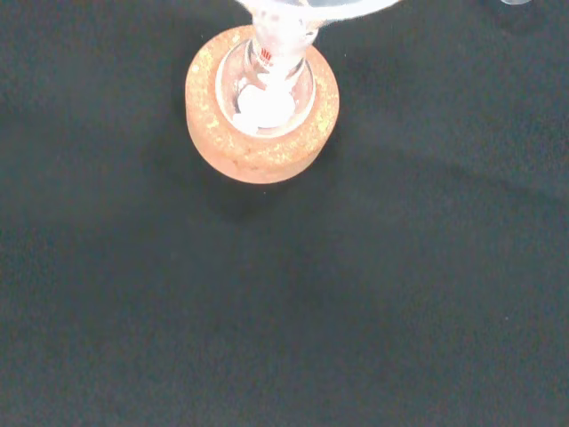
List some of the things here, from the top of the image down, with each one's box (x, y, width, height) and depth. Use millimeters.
- clear glass object: [215, 0, 184, 138], 251 mm
- cork ring stand: [185, 25, 154, 159], 264 mm

